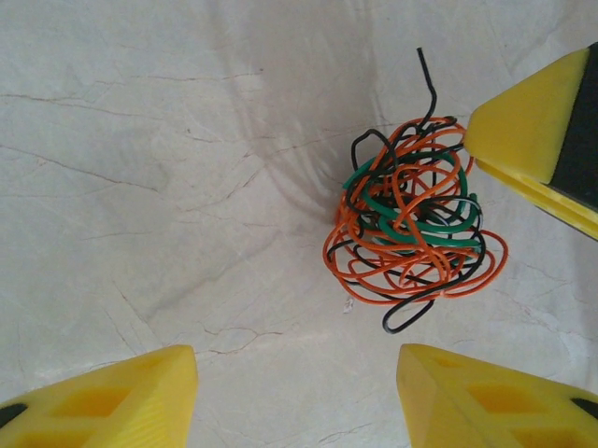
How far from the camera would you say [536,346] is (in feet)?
0.836

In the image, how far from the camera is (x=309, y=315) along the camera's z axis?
175 mm

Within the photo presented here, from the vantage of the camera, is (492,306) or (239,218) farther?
(492,306)

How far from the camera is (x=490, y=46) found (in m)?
0.203

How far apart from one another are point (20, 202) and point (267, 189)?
0.292 feet

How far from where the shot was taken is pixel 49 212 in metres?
0.126

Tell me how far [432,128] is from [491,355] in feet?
0.549

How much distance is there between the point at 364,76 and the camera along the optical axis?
0.172 m

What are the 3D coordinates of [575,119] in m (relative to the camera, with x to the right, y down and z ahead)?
(0.071, -0.027, 0.091)

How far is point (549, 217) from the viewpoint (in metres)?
0.244

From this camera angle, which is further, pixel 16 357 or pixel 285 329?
pixel 285 329

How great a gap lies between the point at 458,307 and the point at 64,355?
20.0 centimetres

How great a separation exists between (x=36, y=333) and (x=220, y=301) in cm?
6.6

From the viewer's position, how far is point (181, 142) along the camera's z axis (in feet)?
0.465

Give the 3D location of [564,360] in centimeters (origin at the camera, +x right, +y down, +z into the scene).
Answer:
(20.3, 10.1, 27.2)

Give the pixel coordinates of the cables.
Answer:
(411,229)

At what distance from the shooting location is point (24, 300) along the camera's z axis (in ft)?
0.414

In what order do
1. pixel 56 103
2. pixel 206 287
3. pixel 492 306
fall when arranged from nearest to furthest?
pixel 56 103 → pixel 206 287 → pixel 492 306
